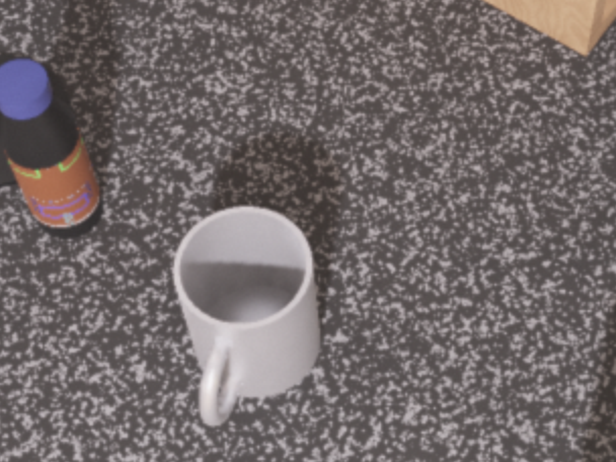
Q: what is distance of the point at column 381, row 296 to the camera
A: 858 millimeters
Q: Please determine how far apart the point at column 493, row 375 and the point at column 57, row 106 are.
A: 288 millimeters
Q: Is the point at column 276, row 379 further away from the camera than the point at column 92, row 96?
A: no
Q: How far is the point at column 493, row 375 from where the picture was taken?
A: 829 millimeters
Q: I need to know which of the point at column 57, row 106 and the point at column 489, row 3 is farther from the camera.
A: the point at column 489, row 3
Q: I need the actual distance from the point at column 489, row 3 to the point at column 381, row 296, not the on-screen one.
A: 230 millimeters
